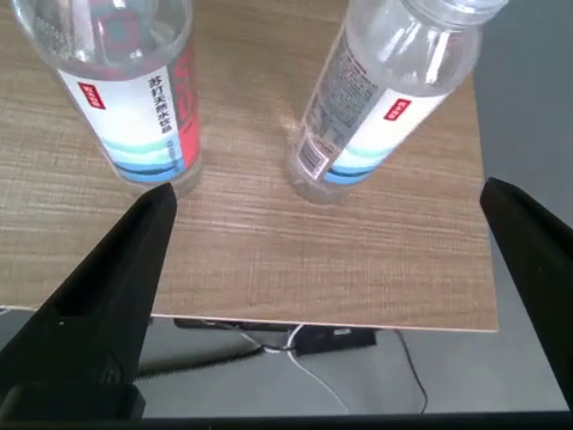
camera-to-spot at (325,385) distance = 1.01 metres
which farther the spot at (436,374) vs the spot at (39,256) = the spot at (436,374)
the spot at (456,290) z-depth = 0.30 metres
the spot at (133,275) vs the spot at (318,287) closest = the spot at (133,275)
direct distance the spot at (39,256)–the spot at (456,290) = 0.30 metres
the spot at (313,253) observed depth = 0.29 metres
